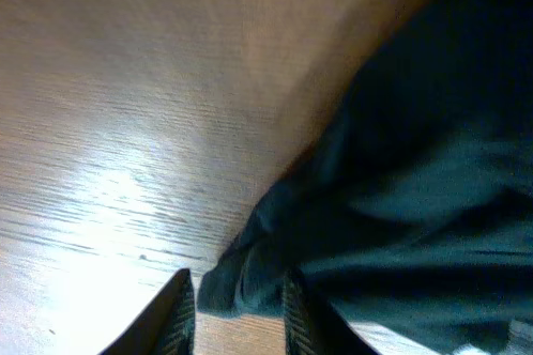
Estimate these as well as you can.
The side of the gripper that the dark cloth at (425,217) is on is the right.
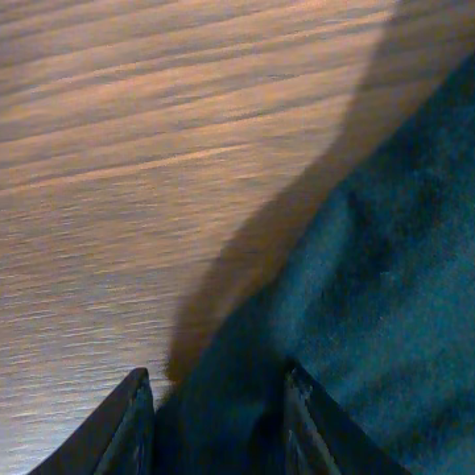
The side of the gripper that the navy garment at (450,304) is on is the right.
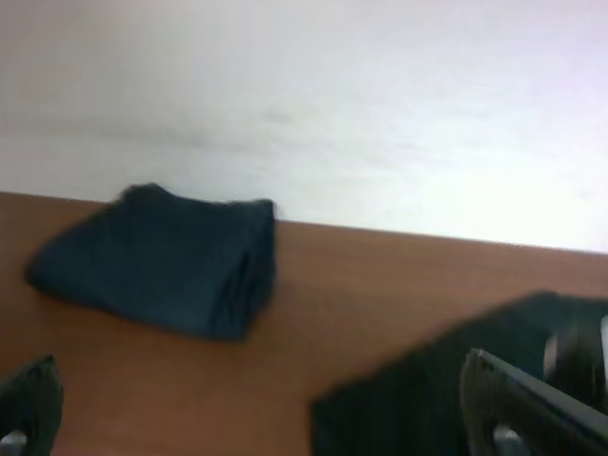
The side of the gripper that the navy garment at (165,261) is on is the left.
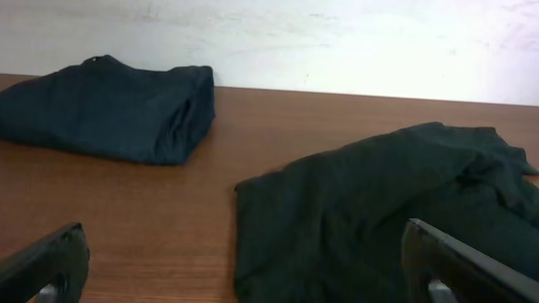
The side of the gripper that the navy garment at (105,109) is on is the left.
